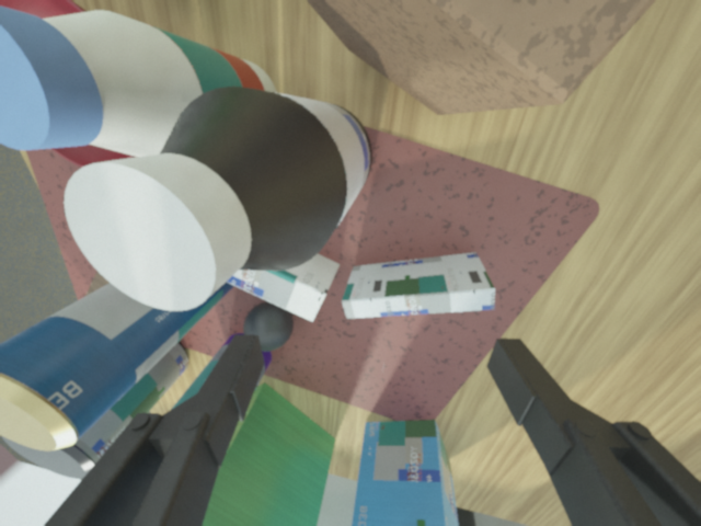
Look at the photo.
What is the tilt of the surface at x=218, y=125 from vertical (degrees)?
31
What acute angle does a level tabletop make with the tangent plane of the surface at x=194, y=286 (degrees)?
0
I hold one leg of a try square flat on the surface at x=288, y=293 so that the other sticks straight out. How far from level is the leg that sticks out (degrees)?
90
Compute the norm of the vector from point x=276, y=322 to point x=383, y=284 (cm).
9.2
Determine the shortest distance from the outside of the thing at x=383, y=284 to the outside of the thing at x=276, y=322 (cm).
6.1
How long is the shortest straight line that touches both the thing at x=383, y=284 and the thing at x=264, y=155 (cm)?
5.0
